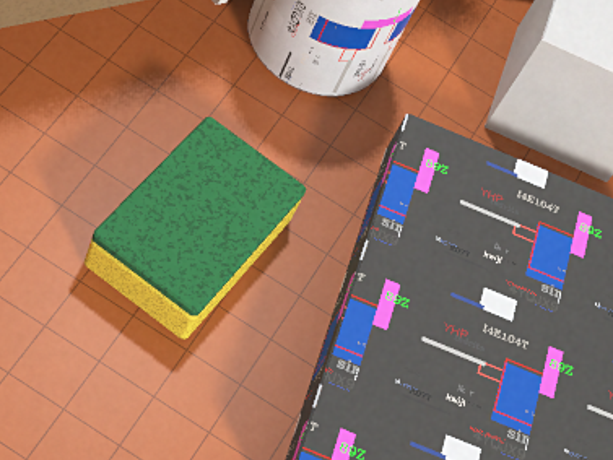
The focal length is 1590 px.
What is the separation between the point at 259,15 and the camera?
789 millimetres

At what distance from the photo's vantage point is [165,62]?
78.7 cm

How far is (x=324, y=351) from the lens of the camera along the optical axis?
0.71 m

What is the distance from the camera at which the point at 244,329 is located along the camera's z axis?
720 millimetres

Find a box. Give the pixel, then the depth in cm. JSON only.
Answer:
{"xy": [594, 60], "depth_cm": 76.5}

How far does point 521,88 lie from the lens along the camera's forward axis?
2.602 ft

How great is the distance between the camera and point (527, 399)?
705 mm

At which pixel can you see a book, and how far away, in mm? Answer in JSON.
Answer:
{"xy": [483, 376], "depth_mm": 704}
